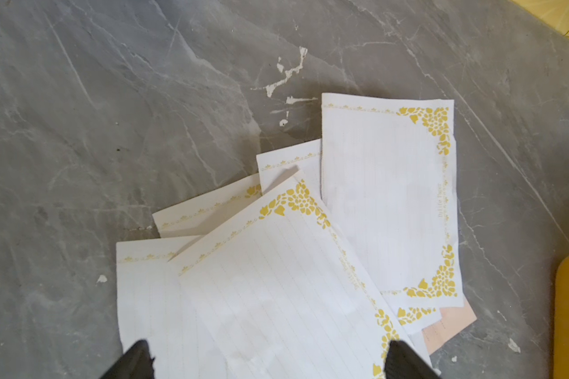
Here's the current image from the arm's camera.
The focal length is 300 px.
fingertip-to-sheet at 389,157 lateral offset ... 9.3 centimeters right
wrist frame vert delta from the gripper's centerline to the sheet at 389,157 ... 0.6 centimeters up
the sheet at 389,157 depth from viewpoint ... 22.4 centimeters
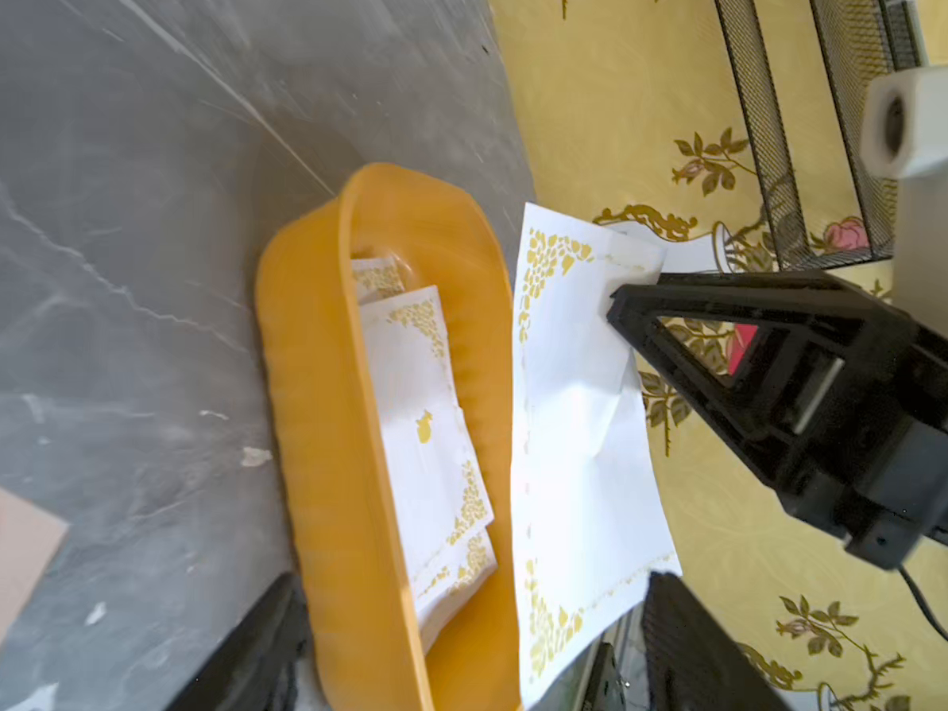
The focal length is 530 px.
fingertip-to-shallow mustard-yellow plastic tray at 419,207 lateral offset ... 2.6 centimeters left
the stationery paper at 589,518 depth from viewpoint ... 20.7 centimeters
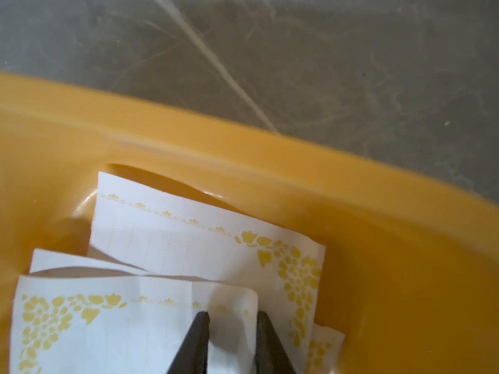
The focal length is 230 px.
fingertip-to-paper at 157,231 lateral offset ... 2.8 centimeters left
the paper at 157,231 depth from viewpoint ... 9.0 centimeters
